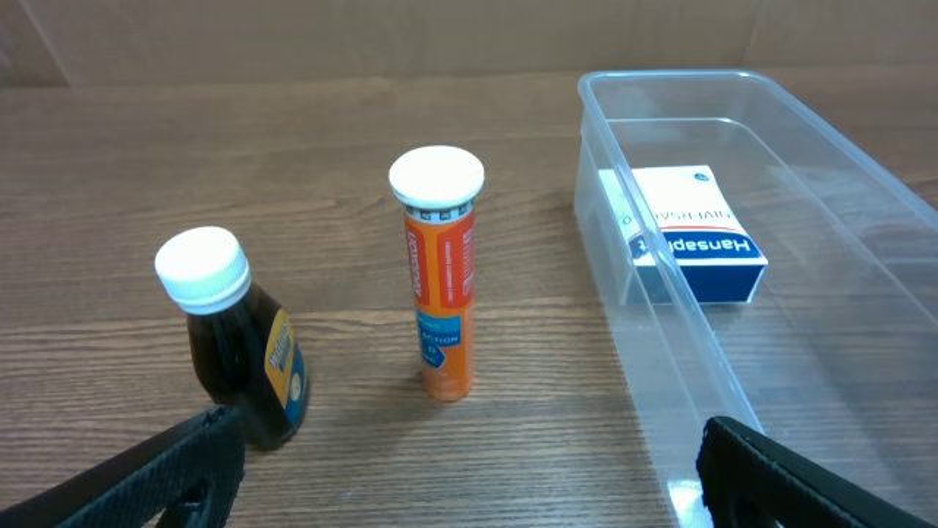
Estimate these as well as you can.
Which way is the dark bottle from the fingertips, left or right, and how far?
0.091 meters left
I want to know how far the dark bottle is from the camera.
roughly 0.196 meters
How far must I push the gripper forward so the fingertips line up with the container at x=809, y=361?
roughly 0.151 meters
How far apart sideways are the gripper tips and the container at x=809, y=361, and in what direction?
0.196 meters right
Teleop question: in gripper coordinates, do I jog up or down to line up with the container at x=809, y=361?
down
